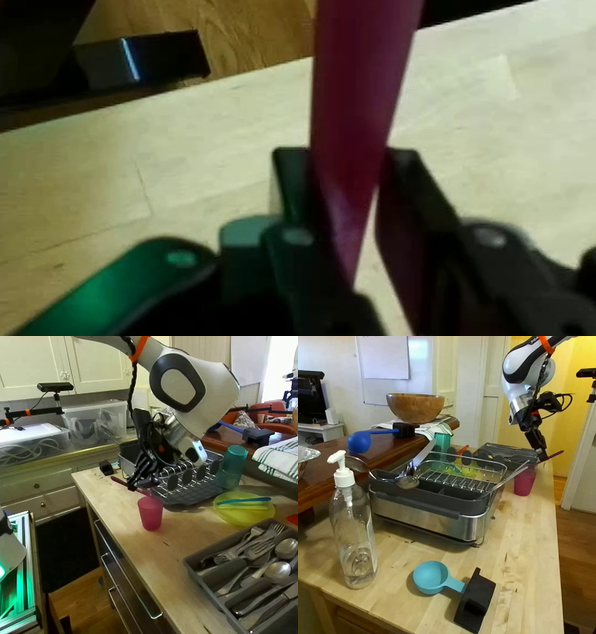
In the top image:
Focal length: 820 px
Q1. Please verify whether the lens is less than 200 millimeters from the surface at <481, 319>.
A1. Yes.

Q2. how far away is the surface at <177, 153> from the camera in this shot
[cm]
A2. Approximately 31.3 centimeters.

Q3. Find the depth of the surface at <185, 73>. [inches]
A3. The camera is 47.2 inches from the surface at <185, 73>.

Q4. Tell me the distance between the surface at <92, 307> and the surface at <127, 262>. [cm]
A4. Close to 1.2 centimeters.

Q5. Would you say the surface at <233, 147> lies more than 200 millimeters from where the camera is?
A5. Yes.

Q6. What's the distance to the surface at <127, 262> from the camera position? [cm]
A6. The camera is 11.8 centimeters from the surface at <127, 262>.

